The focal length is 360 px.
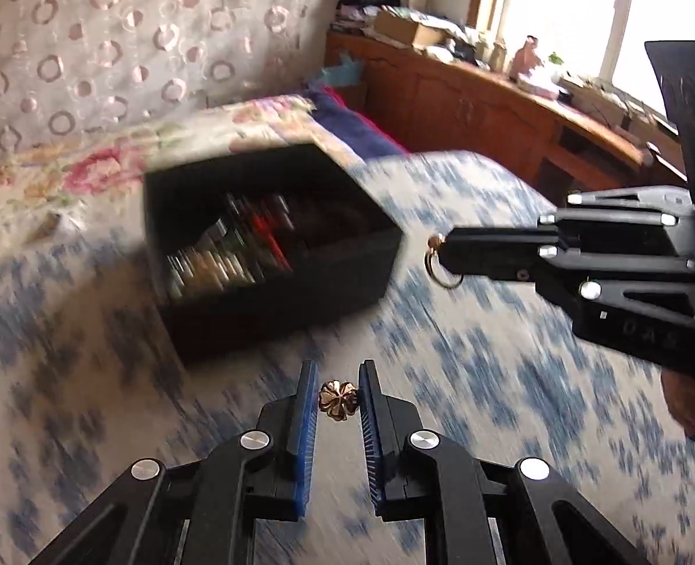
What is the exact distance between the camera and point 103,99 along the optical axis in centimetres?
135.3

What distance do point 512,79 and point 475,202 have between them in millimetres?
1400

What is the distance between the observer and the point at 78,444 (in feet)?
0.420

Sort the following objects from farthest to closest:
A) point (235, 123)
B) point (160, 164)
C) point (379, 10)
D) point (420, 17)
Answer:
point (379, 10), point (420, 17), point (235, 123), point (160, 164)

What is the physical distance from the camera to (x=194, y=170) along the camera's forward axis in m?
0.219

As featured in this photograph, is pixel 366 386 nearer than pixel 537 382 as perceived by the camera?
Yes

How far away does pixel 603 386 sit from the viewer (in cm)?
19.4

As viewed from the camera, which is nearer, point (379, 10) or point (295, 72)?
point (379, 10)

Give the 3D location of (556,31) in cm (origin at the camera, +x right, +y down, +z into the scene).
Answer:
(102.4, -121.4, 119.0)

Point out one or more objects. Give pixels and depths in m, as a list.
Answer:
- wooden cabinet (485, 120): 1.257 m
- black open box (340, 259): 0.170 m
- blue floral spread (49, 411): 0.135 m
- small rose-gold flower-shaped jewel (338, 400): 0.119 m

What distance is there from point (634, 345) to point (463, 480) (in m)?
0.069

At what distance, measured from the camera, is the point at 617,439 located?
0.542 feet

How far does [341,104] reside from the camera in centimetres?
126.3

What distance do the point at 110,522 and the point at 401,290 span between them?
0.208m

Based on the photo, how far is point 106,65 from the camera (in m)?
1.243

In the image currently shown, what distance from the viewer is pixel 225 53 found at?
1581 millimetres

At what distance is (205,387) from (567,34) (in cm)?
193.4

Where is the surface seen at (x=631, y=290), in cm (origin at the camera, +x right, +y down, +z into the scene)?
(9.2, 0.3, 8.9)
